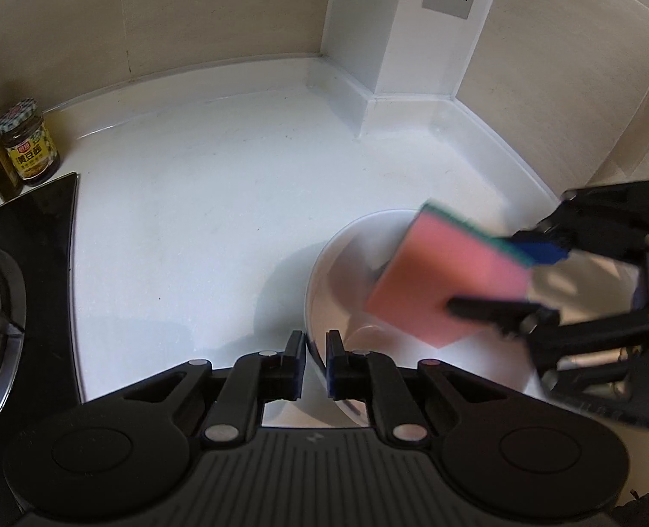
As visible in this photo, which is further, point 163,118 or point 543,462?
point 163,118

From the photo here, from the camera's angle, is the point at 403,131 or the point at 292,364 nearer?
the point at 292,364

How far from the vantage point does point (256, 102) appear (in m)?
0.404

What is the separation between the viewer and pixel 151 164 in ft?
1.022

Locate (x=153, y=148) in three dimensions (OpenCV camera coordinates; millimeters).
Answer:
(-201, -136, 326)

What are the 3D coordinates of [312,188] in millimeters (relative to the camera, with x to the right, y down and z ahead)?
(-12, -77, 323)

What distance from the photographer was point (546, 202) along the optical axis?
1.027 ft

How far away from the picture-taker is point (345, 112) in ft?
1.311

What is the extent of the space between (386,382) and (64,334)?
0.252 meters

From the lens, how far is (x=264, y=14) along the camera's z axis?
1.074ft

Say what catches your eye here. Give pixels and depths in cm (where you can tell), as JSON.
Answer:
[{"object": "white countertop", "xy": [198, 191], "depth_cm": 29.9}, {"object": "black glass gas hob", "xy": [21, 259]}]

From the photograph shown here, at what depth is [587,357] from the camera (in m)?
0.100

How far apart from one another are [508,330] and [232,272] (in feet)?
0.670

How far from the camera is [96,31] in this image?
23.2 cm

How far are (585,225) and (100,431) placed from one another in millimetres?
204

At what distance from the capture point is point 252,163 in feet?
1.088

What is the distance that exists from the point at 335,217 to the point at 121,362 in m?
0.226

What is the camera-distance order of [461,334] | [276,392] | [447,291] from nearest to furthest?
[276,392]
[447,291]
[461,334]
